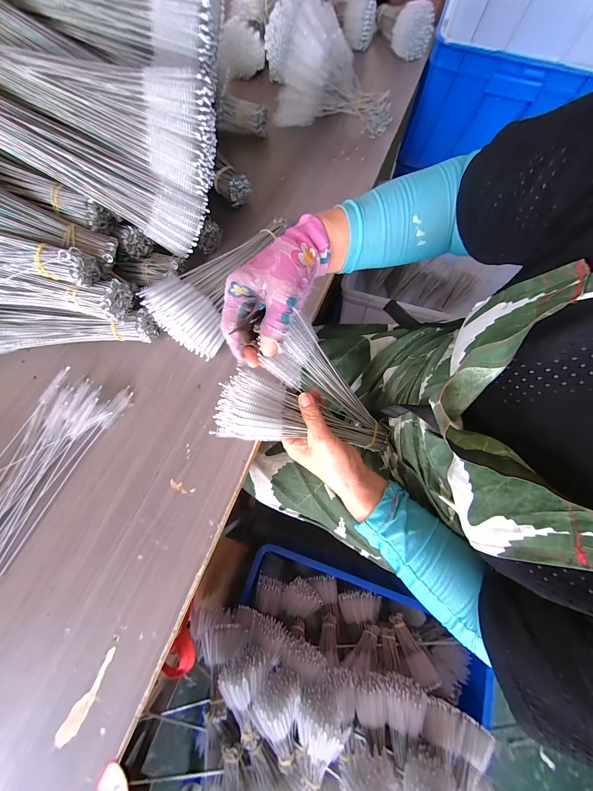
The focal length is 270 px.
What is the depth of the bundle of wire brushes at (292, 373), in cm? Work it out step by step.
Endpoints: (215, 431), (387, 431)
True span: about 21.9 cm
Span in the image = 387 - 215 = 172 px
Distance from the camera = focal length * true span / span in the image = 270 * 21.9 / 172 = 34.4 cm
